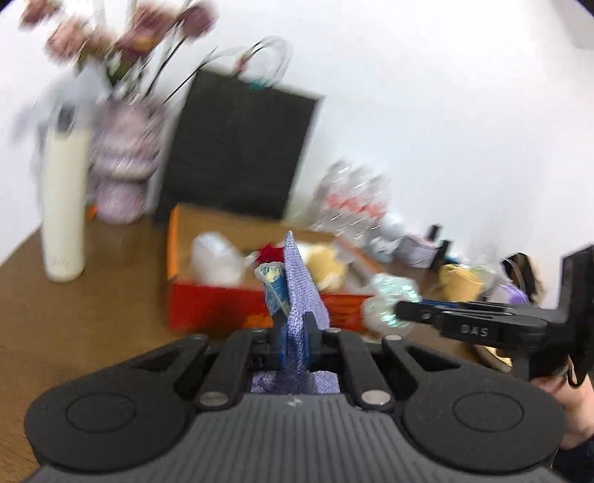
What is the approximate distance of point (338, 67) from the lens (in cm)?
55.2

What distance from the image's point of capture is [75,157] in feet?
0.732

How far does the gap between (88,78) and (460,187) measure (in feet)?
3.650

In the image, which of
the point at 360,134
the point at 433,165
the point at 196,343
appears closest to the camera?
the point at 196,343

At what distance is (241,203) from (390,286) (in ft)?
1.169

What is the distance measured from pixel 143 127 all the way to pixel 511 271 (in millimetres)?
1264

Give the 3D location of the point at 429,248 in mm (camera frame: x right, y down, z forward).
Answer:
(419, -5, 802)

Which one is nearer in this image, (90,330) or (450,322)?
(450,322)

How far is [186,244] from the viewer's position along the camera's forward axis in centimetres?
46.4

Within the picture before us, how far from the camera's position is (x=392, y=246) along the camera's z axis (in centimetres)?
78.0

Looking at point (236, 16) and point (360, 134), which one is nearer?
point (236, 16)

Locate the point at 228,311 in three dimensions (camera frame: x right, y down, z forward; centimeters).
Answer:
(-7.3, 6.6, 28.6)

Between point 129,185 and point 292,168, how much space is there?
1.049 ft

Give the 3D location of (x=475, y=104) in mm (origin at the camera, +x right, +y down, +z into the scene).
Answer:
(595, -482, 689)

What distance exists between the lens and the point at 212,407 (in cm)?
5.5

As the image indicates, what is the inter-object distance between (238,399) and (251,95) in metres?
0.515

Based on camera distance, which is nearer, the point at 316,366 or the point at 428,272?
the point at 316,366

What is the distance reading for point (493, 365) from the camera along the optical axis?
371 millimetres

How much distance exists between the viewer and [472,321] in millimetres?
172

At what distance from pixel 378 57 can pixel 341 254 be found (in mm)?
513

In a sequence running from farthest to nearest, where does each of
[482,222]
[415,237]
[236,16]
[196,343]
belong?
1. [482,222]
2. [415,237]
3. [236,16]
4. [196,343]

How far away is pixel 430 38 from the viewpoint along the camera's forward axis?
21.91 inches

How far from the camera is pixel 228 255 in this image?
1.158ft
